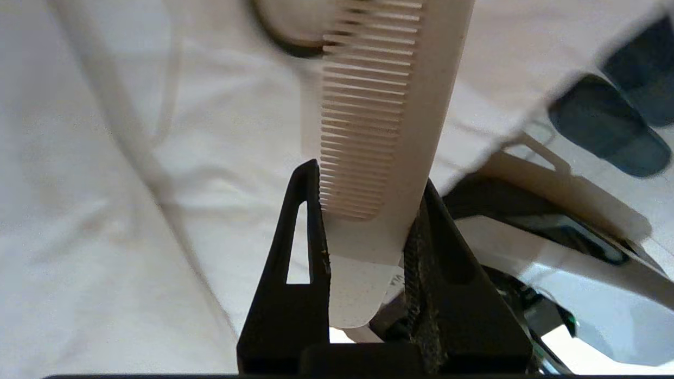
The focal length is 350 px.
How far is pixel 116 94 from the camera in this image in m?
0.208

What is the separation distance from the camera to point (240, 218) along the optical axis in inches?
9.65

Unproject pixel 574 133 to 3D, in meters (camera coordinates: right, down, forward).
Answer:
(0.435, -0.103, 0.633)

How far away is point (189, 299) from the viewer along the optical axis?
25.8 centimetres

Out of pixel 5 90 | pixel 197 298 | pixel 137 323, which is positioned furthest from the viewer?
pixel 197 298

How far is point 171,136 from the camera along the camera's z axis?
22.0 centimetres

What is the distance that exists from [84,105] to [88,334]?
0.142 m

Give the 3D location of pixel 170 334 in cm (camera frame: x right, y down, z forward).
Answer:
(-12.0, 10.5, 24.8)

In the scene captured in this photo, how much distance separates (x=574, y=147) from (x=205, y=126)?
0.699 metres

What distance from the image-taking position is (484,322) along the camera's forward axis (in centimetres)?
7.0

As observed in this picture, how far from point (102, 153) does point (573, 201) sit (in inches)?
32.12

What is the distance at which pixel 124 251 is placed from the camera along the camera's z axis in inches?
7.95

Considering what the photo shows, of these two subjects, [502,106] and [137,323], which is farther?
[137,323]

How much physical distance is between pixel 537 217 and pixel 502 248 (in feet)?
0.268

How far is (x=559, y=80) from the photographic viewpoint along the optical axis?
17.8cm

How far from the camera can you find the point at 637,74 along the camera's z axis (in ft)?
1.831

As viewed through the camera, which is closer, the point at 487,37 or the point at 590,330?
the point at 487,37
